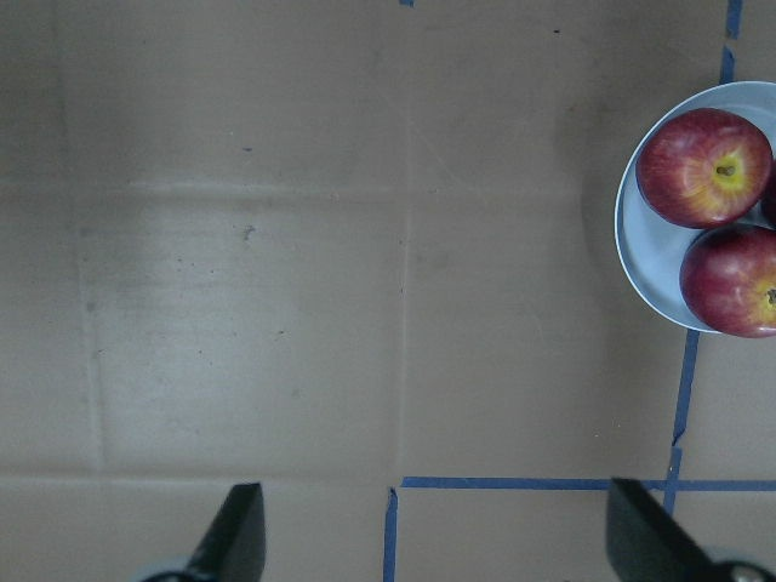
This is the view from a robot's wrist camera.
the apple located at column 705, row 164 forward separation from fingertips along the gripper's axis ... 20.7 cm.
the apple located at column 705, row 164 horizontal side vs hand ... Right.
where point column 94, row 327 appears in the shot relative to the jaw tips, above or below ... Above.
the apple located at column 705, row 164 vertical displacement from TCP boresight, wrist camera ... 11.8 cm up.
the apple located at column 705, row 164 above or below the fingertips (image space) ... Above.
